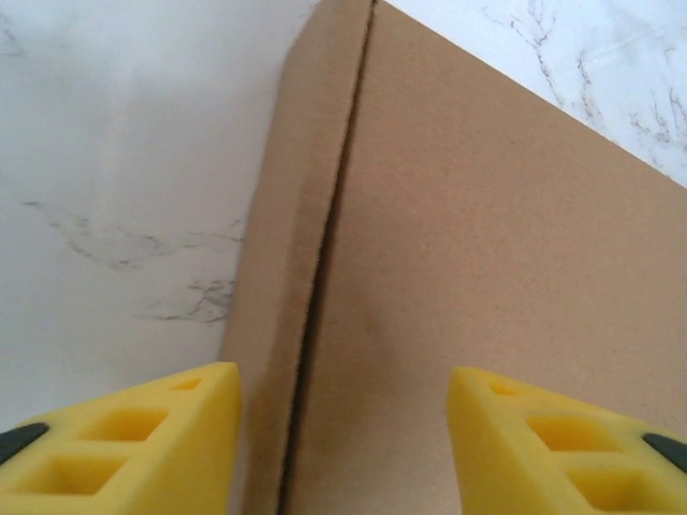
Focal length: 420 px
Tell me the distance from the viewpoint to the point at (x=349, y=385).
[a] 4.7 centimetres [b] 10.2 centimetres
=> b
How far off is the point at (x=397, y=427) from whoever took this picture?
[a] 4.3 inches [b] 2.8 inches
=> a
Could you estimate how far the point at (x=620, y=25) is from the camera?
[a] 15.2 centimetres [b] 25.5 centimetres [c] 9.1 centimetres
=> b
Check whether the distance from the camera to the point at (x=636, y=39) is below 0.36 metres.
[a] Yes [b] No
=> a
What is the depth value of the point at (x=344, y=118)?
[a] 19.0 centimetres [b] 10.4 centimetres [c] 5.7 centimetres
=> b
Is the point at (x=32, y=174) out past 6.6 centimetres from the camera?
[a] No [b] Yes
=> b
